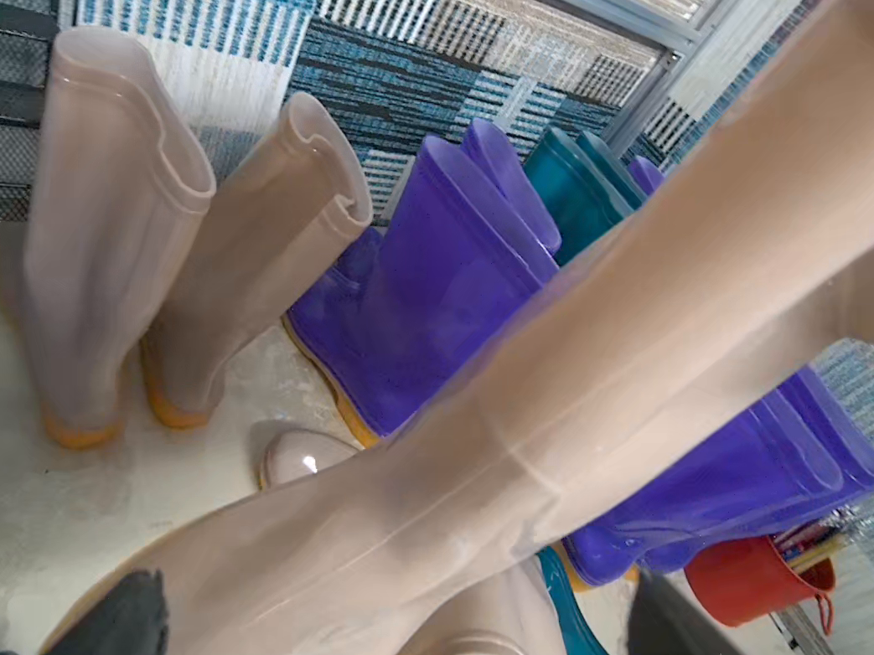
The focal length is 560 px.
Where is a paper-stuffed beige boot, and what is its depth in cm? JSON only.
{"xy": [289, 212], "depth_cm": 40.8}
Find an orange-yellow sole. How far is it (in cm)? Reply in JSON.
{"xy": [356, 425], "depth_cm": 57.6}
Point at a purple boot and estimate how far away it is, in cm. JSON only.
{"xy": [395, 317], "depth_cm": 51.6}
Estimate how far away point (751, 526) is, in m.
0.482
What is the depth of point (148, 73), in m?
0.355
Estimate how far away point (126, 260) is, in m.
0.346
